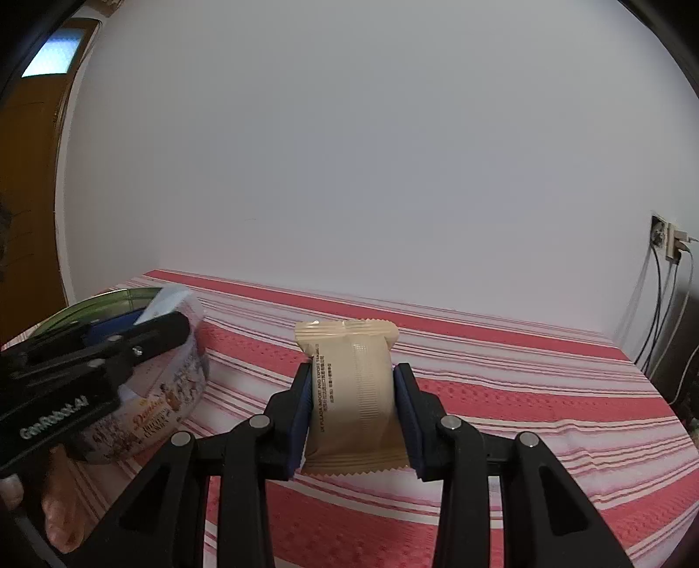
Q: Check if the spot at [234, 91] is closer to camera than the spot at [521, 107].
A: no
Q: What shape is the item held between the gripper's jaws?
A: It is roughly rectangular, with crimped edges at the top and bottom.
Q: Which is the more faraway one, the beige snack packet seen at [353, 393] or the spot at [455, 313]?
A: the spot at [455, 313]
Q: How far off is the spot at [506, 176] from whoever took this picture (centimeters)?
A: about 33.0 cm
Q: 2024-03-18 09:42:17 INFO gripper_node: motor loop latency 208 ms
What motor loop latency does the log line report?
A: The log line reports a motor loop latency of 208 ms.
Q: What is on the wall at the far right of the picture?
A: It is an electrical outlet with plugs and cables connected to it.
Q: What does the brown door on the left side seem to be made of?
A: Wood, with a glass pane
